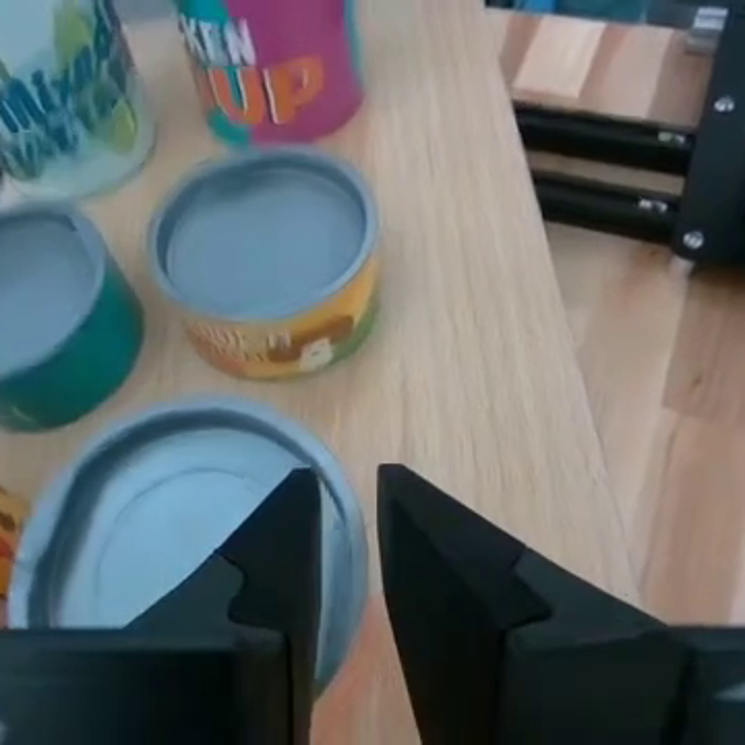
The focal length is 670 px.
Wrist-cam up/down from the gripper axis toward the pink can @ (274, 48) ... up
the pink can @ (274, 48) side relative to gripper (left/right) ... left
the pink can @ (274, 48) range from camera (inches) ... 8.3
